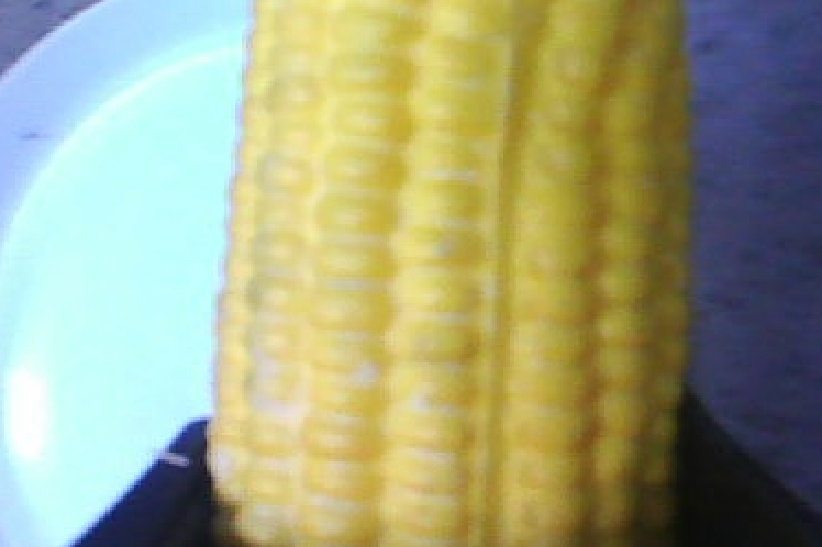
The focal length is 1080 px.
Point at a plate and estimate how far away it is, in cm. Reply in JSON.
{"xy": [53, 291], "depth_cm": 27.4}
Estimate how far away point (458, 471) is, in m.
0.086
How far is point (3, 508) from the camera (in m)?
0.264
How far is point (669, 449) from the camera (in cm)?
10.0
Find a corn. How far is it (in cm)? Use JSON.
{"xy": [456, 310], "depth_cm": 8.8}
